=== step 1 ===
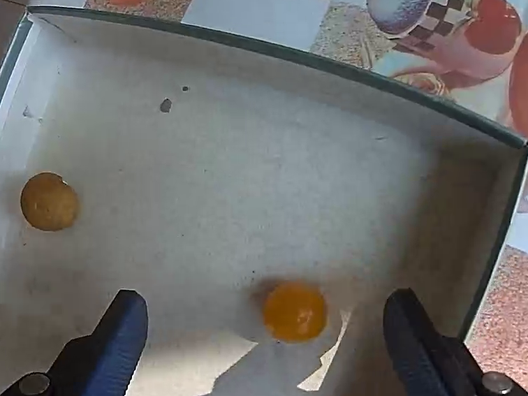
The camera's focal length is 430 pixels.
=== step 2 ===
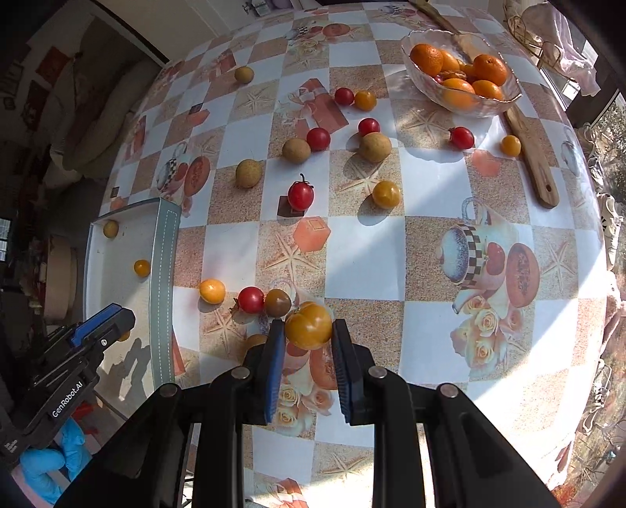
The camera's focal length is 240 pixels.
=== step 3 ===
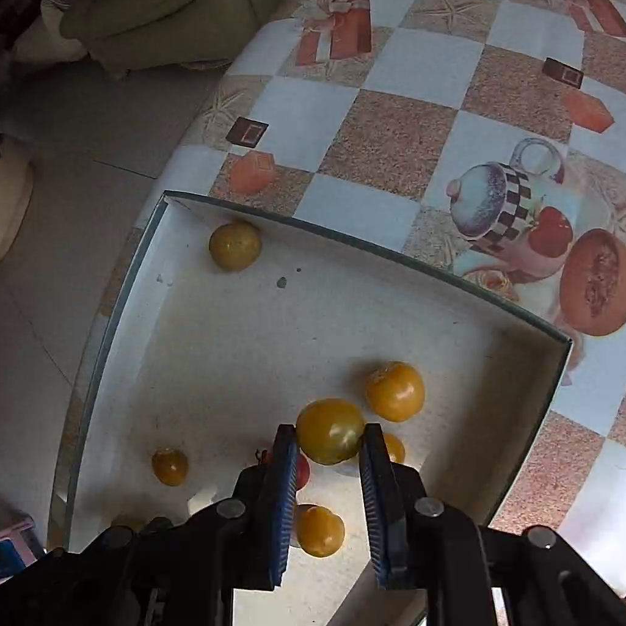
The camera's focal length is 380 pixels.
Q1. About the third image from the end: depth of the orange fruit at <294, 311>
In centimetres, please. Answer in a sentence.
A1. The z-distance from the camera to the orange fruit at <294, 311> is 13.2 centimetres.

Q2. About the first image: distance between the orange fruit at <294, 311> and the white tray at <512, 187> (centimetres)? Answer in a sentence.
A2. Going straight from the orange fruit at <294, 311> to the white tray at <512, 187> covers 7.6 centimetres.

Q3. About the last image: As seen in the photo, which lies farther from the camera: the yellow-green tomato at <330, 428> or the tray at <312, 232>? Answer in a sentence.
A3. Depth comparison of the yellow-green tomato at <330, 428> and the tray at <312, 232>: the farther is the tray.

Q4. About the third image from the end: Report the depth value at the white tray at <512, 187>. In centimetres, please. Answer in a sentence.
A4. The range from the camera to the white tray at <512, 187> is 10.3 centimetres.

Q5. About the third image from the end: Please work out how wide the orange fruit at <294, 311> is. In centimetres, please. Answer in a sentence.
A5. The estimated width of the orange fruit at <294, 311> is 2.2 centimetres.

